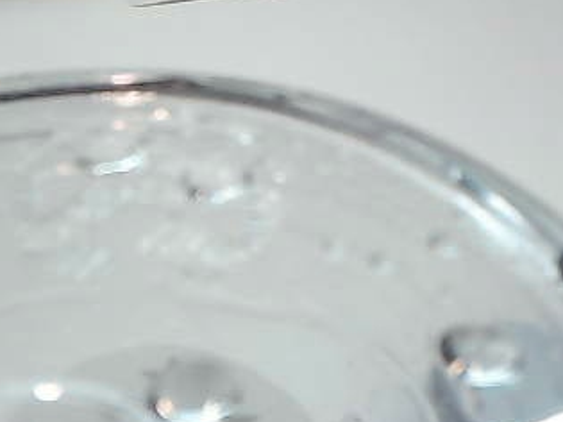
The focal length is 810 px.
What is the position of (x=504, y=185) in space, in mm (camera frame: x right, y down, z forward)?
(77, -9, 289)

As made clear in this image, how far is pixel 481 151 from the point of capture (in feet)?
0.998

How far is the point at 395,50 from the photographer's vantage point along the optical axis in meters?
0.356

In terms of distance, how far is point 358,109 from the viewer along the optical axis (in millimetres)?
320

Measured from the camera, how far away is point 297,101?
321 mm

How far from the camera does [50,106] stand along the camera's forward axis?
1.005 feet

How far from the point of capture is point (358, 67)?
0.345 metres

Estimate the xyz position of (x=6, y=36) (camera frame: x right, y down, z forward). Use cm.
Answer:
(-12.0, -7.6, 34.3)

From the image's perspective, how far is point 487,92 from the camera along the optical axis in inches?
13.20

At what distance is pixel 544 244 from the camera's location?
26.5cm

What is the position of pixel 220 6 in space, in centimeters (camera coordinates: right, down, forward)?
(-2.9, -9.7, 37.7)

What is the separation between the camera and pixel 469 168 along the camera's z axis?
29.5 cm
